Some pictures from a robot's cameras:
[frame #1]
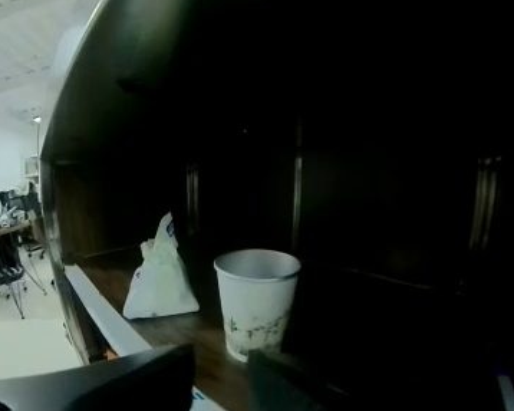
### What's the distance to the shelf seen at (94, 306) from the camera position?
0.219 meters

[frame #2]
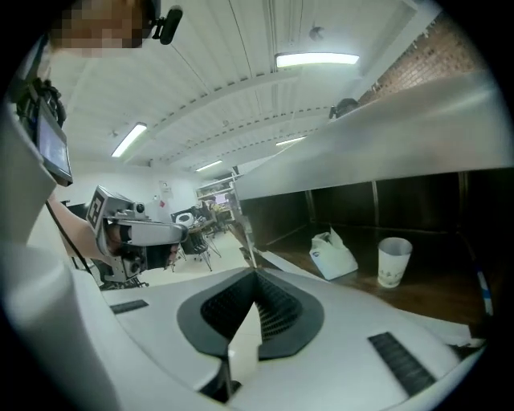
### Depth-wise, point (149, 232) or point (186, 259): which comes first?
Point (149, 232)

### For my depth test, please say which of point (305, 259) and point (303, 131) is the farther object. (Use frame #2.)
Point (303, 131)

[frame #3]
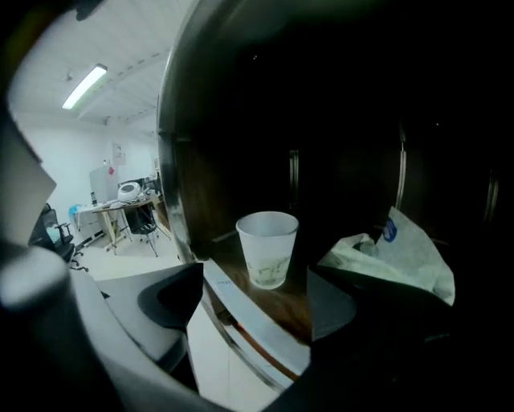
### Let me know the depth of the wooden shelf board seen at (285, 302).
0.116 meters

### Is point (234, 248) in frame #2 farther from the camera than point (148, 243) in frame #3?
Yep

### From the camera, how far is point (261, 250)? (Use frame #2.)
0.499 meters

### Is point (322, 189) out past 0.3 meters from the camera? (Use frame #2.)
Yep

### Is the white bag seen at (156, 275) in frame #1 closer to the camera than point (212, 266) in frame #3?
Nope

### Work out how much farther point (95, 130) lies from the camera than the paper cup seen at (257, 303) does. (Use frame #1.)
0.148 meters

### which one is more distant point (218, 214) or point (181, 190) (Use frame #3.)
Point (218, 214)

